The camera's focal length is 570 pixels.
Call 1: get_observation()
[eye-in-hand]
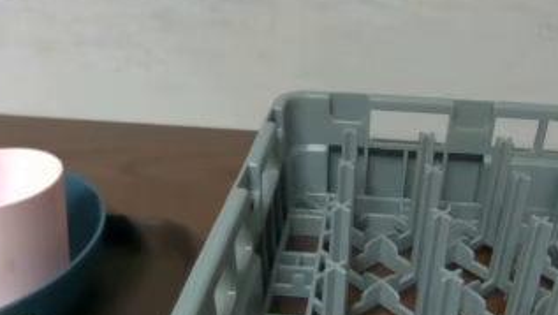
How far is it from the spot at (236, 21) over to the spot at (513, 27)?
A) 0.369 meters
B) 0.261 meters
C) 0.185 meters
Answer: B)
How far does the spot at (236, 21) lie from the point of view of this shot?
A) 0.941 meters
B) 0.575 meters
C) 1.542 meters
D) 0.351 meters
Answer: B)
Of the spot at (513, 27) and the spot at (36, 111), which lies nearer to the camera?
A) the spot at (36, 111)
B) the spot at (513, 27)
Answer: B)
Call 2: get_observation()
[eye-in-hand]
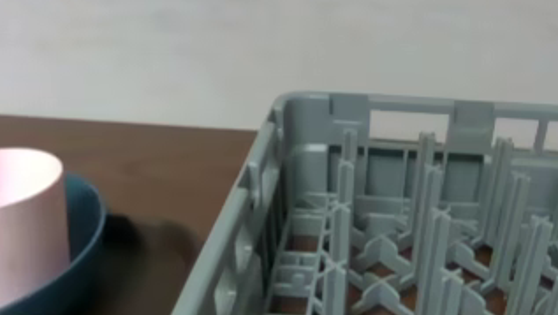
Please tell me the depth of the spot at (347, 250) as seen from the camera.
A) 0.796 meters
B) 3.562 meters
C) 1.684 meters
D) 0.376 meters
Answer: D)
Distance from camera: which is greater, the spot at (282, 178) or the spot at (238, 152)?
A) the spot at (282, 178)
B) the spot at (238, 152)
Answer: B)
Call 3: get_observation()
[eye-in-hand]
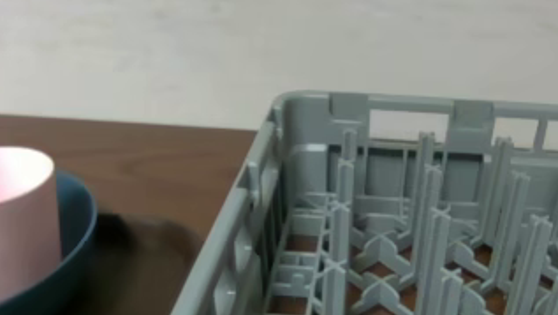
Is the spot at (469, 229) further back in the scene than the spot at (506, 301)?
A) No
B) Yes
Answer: B)
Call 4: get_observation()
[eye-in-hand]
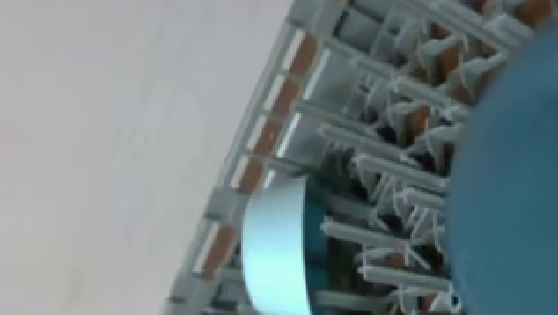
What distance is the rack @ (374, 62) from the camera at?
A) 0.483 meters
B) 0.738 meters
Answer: A)
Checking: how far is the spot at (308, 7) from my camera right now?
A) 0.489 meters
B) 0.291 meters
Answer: A)
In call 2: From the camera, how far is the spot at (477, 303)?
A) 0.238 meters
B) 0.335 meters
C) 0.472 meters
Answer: B)
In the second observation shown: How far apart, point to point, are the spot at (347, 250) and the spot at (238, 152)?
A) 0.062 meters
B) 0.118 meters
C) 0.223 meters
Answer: C)
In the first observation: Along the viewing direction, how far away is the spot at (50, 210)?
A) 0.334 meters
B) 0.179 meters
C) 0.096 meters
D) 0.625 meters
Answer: A)
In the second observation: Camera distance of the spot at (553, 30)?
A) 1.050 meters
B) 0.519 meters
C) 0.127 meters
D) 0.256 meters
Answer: B)
